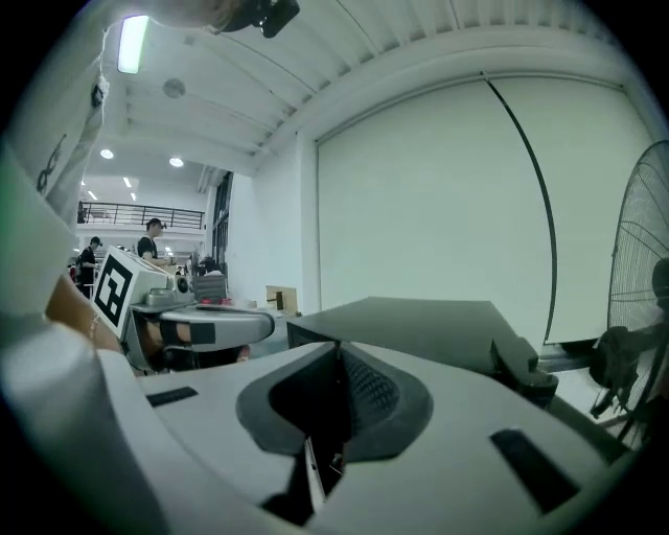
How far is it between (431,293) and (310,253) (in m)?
1.007

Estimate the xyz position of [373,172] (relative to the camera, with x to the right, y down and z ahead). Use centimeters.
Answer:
(29.1, -72.0, 110.2)

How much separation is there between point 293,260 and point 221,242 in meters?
4.207

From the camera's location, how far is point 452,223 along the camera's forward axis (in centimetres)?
80.7

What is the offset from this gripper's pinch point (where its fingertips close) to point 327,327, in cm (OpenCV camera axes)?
(-0.9, 6.3, 18.0)

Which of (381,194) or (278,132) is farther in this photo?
(278,132)

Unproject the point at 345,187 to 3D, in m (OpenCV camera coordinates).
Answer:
(0.080, -0.669, 1.264)

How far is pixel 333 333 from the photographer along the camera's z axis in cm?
25.6

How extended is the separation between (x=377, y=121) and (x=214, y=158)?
2080mm

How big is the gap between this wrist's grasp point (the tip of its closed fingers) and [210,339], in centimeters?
11.2

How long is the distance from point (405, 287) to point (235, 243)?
8.621 ft

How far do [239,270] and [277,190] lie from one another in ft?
4.720

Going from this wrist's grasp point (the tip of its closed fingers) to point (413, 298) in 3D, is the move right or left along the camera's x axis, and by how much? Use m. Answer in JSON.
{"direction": "right", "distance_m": 0.519}

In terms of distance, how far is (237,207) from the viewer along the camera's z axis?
2.412 meters

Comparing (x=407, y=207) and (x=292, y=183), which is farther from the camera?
(x=292, y=183)

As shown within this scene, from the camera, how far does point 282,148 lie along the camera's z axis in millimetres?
1566

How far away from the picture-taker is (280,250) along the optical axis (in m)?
1.543

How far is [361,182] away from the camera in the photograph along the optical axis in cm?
117.0

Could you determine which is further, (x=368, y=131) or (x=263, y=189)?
(x=263, y=189)

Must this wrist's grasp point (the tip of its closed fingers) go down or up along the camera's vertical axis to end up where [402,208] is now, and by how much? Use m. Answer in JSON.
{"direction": "up", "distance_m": 0.444}

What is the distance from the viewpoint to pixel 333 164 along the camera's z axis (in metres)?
1.325

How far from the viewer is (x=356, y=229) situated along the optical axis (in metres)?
1.217

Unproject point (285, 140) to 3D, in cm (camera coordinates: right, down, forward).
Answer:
(-58.5, -146.6, 151.6)

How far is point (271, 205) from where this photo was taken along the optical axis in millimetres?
1675

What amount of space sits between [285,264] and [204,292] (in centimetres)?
136.8
